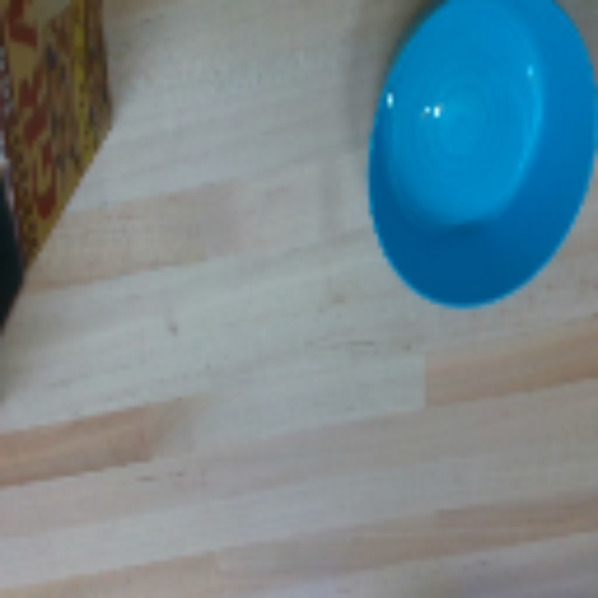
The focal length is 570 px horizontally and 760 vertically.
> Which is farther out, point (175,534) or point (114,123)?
Point (175,534).
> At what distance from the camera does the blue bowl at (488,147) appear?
14.7 inches.
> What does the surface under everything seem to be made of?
It seems to be made of light wood strips joined together.
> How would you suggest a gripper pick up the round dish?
Pinch it gently by its rim and keep it level while lifting.
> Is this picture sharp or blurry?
Rather blurry and low-resolution.
